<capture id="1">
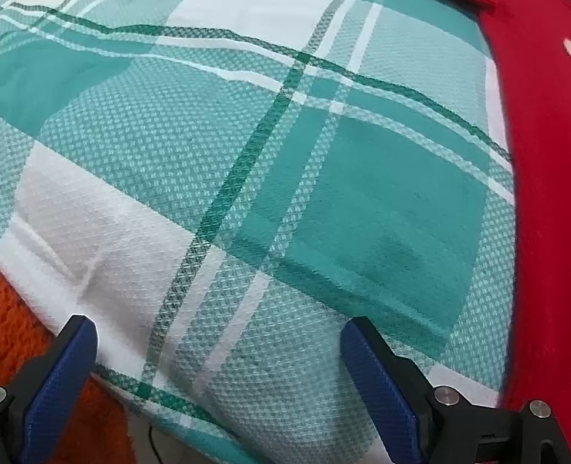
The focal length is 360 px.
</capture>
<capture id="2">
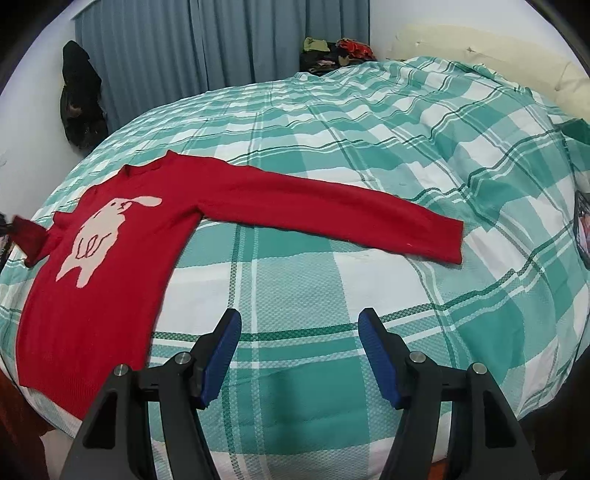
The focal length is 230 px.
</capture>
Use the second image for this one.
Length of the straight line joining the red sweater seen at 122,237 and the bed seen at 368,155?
Around 42.3 centimetres.

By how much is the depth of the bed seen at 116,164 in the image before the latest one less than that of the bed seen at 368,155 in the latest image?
24.9 centimetres.

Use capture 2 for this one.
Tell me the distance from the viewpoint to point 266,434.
Around 12.2 centimetres.

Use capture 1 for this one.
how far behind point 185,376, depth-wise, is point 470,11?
Around 9.0 centimetres.

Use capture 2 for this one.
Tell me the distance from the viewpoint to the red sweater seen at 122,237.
Around 25.5 centimetres.

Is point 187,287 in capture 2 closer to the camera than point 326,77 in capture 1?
No.

